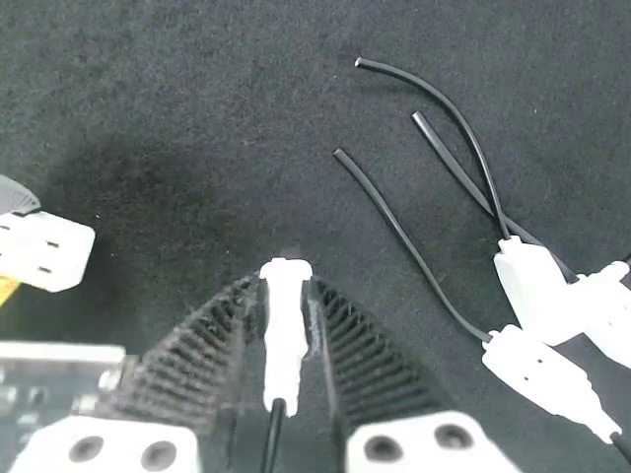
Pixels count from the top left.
Question: What's the camera depth reading for the spot at pixel (x=478, y=19)?
Answer: 22.4 cm

Question: What's the camera depth reading for the spot at pixel (x=361, y=326)?
Answer: 10.7 cm

Question: What's the camera depth reading for the spot at pixel (x=551, y=298)?
Answer: 21.8 cm

Question: What's the camera depth reading for the spot at pixel (x=308, y=144)?
Answer: 22.2 cm

Question: What's the camera depth reading for the spot at pixel (x=283, y=249)?
Answer: 22.9 cm

